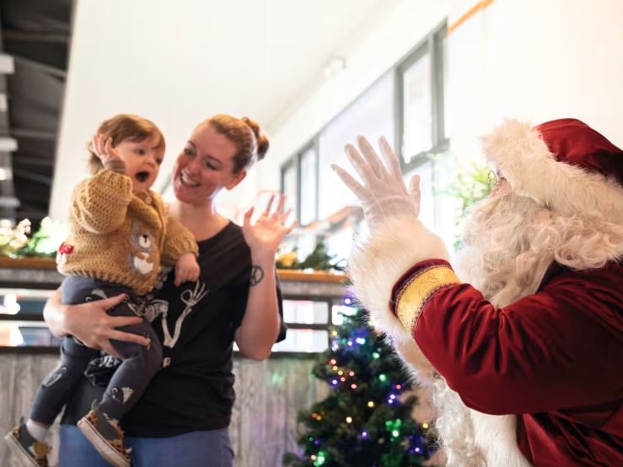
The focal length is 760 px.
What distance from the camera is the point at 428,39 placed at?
5929 mm

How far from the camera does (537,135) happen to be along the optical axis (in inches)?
56.3

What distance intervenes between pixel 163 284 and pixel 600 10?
262 centimetres

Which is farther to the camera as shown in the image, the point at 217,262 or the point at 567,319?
the point at 217,262

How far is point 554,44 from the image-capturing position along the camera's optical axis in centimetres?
390

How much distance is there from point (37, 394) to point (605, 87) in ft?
9.10

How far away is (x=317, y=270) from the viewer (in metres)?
3.76

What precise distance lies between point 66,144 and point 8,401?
283 inches

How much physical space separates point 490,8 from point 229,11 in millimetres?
2457

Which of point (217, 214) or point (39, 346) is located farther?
point (39, 346)

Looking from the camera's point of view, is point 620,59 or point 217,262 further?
point 620,59

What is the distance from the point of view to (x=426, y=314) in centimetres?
124

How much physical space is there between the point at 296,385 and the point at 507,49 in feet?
7.57

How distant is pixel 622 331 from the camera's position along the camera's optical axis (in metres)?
1.15

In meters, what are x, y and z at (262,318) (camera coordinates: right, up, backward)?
(-0.13, -0.22, -1.97)

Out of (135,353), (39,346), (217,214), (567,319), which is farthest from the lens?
(39,346)

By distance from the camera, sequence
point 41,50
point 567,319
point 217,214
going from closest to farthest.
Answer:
point 567,319, point 217,214, point 41,50

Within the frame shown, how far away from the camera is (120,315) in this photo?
1886 millimetres

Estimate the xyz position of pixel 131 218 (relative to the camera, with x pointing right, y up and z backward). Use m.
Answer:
(-0.48, 0.04, -2.02)

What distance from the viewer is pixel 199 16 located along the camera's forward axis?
634 centimetres

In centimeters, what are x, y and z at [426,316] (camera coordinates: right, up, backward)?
(19, -14, -123)

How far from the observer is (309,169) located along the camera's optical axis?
353 inches

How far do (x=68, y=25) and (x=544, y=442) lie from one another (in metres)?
6.31
